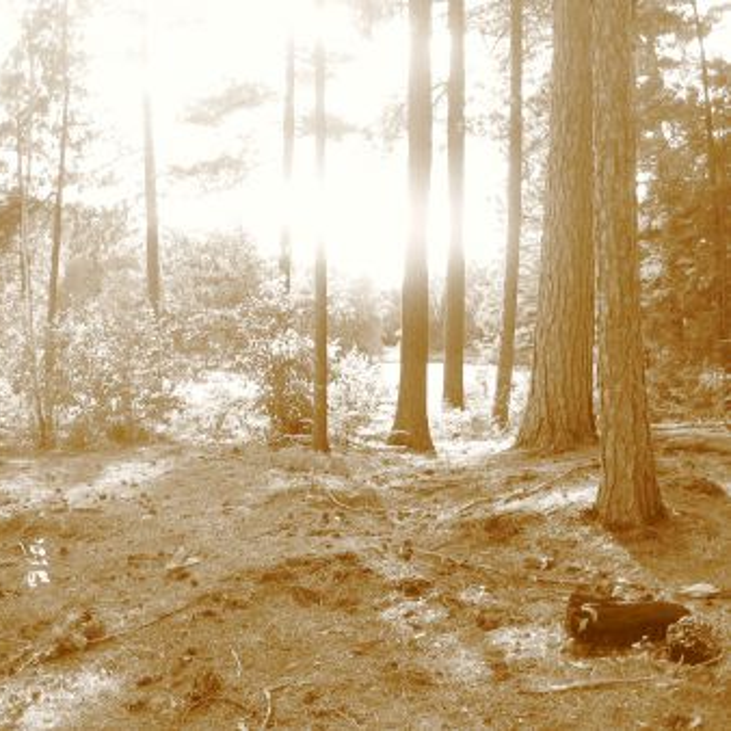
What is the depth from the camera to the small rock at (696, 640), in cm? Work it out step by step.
Opposite edges: (665, 641), (719, 641)
Real span parallel to the image plane ≈ 30.9 cm
Apparent span = 719 - 665 = 54 px
Focal length ≈ 1000 px
Distance from the camera = focal length · real span / apparent span = 1000 · 30.9 / 54 = 572.2 cm
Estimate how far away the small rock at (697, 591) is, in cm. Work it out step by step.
Opposite edges: (676, 592), (723, 592)
Real span parallel to the image plane ≈ 30.4 cm
Apparent span = 723 - 676 = 47 px
Distance from the camera = focal length · real span / apparent span = 1000 · 30.4 / 47 = 646.8 cm
